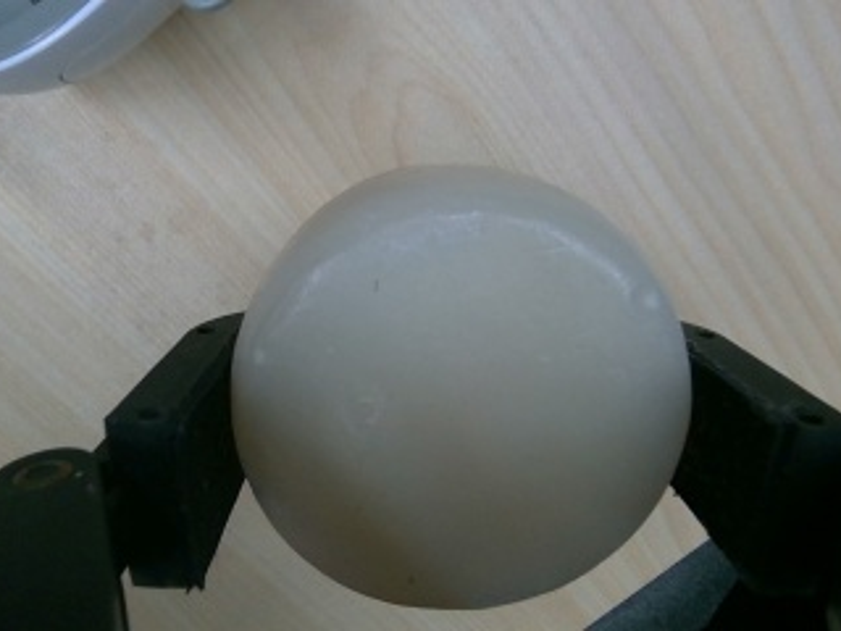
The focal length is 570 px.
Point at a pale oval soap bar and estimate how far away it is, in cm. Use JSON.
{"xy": [461, 398], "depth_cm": 7.5}
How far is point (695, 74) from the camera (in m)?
0.181
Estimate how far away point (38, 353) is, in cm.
18.2
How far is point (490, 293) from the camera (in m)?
0.072
